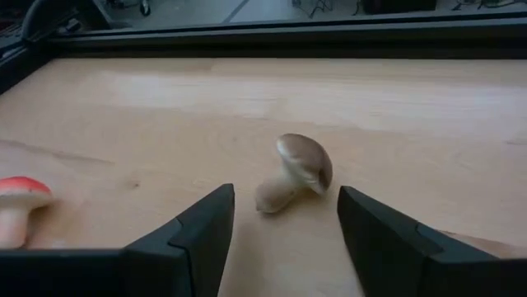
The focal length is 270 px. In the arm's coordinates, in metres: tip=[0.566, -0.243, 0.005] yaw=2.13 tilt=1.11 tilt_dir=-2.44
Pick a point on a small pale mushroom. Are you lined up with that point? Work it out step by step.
Small pale mushroom: pixel (306, 169)
Going straight down, the gripper lands at: (292, 198)
Error right in the picture: about 0.009 m
Error up in the picture: about 0.006 m
Picture right, in the arm's axes = (cos(yaw), sin(yaw)) = (cos(2.13), sin(2.13)) = (-0.531, 0.848)
Picture up, in the arm's axes = (-sin(yaw), cos(yaw)) = (-0.848, -0.531)
Move = error right * picture right + error up * picture up = 0.009 * (-0.531, 0.848) + 0.006 * (-0.848, -0.531) = (-0.010, 0.004) m
New position = tip + move = (0.566, -0.243) + (-0.010, 0.004) = (0.556, -0.239) m
Distance to move = sqrt((-0.010)^2 + 0.004^2) = 0.011 m
Lined up (within 0.02 m)? 0.011 < 0.02, so yes
